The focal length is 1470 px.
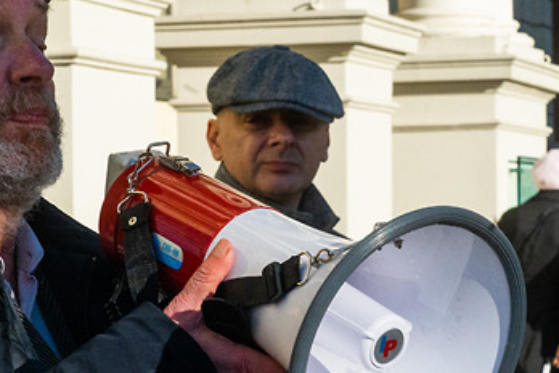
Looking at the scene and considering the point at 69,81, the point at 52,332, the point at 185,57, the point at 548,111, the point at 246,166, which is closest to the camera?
the point at 52,332

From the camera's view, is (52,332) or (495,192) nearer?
(52,332)

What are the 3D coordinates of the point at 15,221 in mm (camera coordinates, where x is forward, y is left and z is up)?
(1802, 326, -42)

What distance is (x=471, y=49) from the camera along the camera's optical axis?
32.1ft

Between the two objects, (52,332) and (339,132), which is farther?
(339,132)

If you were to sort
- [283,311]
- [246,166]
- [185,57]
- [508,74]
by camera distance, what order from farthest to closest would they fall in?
[508,74] > [185,57] > [246,166] > [283,311]

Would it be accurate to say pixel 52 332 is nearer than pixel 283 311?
No

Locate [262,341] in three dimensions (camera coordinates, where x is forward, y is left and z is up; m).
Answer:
(1.48, 0.02, -0.16)

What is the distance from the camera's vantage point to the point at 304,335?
1.41m

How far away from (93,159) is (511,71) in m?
5.10

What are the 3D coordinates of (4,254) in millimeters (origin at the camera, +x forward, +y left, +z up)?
(1800, 340, -84)

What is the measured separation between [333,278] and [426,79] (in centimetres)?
850

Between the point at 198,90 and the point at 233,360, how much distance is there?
19.2ft

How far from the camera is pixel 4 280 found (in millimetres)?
1600

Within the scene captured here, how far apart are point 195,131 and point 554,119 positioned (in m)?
14.5

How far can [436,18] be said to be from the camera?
10281 millimetres

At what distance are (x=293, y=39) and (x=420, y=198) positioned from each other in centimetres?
289

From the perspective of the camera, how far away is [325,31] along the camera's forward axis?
23.9 ft

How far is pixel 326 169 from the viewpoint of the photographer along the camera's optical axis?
7.51 meters

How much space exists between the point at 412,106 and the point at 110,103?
5.05 meters

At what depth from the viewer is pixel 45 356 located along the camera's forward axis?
168 cm

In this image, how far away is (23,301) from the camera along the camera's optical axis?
69.9 inches

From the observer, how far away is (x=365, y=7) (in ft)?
24.2
